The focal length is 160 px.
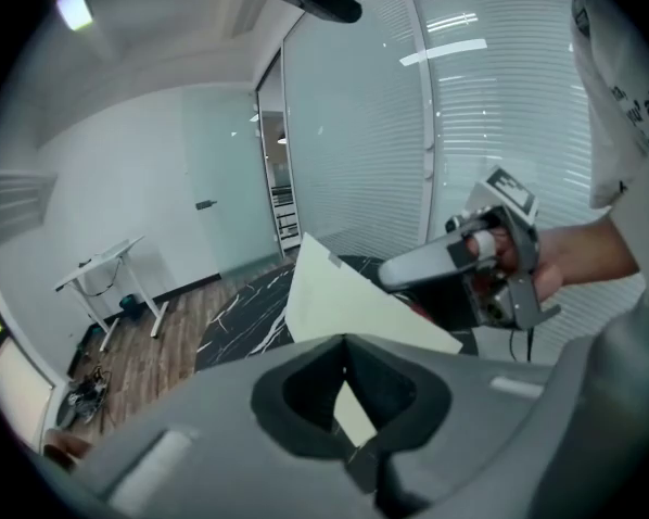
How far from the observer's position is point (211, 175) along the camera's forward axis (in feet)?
4.971

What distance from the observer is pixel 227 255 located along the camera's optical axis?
6.337 ft

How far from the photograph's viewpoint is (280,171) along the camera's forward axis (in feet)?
8.254

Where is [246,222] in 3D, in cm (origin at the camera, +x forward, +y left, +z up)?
(196.4, 99.2, 47.0)

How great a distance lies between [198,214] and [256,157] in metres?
0.966

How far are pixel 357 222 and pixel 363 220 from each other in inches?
1.64

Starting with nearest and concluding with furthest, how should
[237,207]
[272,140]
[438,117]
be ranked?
[438,117], [237,207], [272,140]

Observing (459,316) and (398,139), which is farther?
(398,139)

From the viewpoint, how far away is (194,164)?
137.2cm

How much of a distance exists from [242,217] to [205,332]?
5.790 ft

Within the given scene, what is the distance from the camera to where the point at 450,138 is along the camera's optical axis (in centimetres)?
34.6

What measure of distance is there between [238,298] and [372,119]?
890mm

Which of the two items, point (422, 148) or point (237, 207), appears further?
point (237, 207)

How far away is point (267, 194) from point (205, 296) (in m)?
1.508

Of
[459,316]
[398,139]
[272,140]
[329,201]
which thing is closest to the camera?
[459,316]

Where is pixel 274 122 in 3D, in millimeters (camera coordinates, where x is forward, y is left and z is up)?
(1994, 800, 2074)

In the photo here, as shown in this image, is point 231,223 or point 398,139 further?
point 231,223

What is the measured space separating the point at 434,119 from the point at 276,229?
2.171m

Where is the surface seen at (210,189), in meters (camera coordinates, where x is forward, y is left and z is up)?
(1.560, 1.296, 0.771)

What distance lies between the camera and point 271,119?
194.5 cm

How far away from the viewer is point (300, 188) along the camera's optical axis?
121.4cm

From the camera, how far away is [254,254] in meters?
2.167

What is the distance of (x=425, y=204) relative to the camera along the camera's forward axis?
1.621 feet
